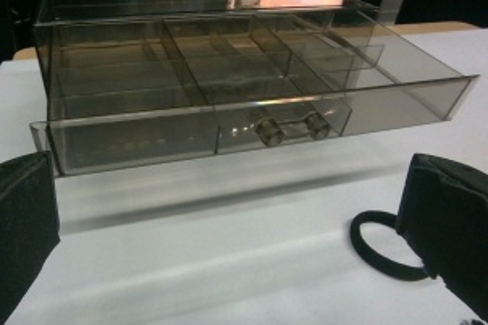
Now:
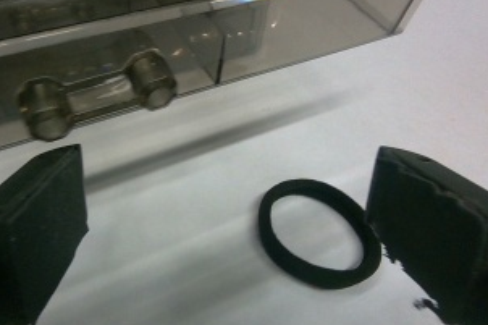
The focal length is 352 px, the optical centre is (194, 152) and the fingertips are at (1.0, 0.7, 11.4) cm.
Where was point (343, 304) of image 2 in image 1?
[412, 291]
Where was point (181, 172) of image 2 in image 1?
[293, 199]
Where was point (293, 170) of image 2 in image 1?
[371, 206]
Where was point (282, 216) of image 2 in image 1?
[369, 233]
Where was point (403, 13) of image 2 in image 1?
[450, 109]
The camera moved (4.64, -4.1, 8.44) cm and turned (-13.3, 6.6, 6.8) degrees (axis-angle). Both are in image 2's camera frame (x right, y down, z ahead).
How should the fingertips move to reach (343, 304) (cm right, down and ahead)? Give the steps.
Same point in image 1: (412, 291)
Lens distortion: small
Without the rotation = (412, 291) rotated by (13.3, -6.6, -6.8) degrees = (359, 177)
Disparity in y = 177 − 304 = -127 px
Pixels from centre = 177 − 152 = 25 px
Depth = (focal length × move down − pixels from centre × move ahead) / disparity = (352 × (-4.1) − 25 × 8.44) / (-127) = (-1443.2 − 211) / (-127) = -1654.2 / (-127) = 13.0 cm
Right of the camera = (x − centre x) × depth / focal length = (343 − 194) × 13.0 / 352 = 5.5 cm
Down from the camera = (y − centre y) × depth / focal length = (304 − 152) × 13.0 / 352 = 5.6 cm
Offset = (right, down, depth) − fingertips = (5.5, 5.6, 13.0) − (1.0, 0.7, 11.4) = (4.5, 4.9, 1.6) cm
Between the fingers? no
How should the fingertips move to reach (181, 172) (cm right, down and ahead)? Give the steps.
Same point in image 1: (293, 199)
Lens distortion: small
Without the rotation = (293, 199) rotated by (13.3, -6.6, -6.8) degrees = (250, 107)
Disparity in x = 250 − 181 = 69 px
Pixels from centre = 250 − 194 = 56 px
Depth = (focal length × move right − pixels from centre × move ahead) / disparity = (352 × 4.64 − 56 × 8.44) / 69 = (1633.28 − 472.64) / 69 = 1160.64 / 69 = 16.8 cm
Right of the camera = (x − centre x) × depth / focal length = (181 − 194) × 16.8 / 352 = -0.6 cm
Down from the camera = (y − centre y) × depth / focal length = (172 − 152) × 16.8 / 352 = 1.0 cm
Offset = (right, down, depth) − fingertips = (-0.6, 1.0, 16.8) − (1.0, 0.7, 11.4) = (-1.6, 0.3, 5.4) cm
Between the fingers? no
